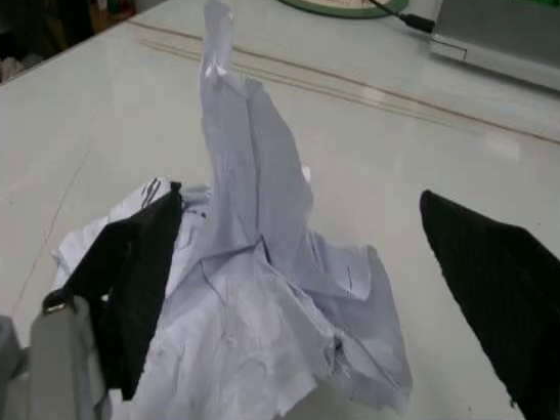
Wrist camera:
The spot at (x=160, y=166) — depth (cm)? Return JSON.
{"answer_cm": 21.7}
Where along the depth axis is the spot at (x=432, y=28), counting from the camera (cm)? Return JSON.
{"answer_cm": 37.2}
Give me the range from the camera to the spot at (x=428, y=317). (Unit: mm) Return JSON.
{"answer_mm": 167}
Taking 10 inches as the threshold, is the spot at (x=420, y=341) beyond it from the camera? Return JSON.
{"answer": false}
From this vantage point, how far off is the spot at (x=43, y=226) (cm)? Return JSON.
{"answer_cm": 17.9}
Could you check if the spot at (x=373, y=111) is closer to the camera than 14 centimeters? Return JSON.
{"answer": false}
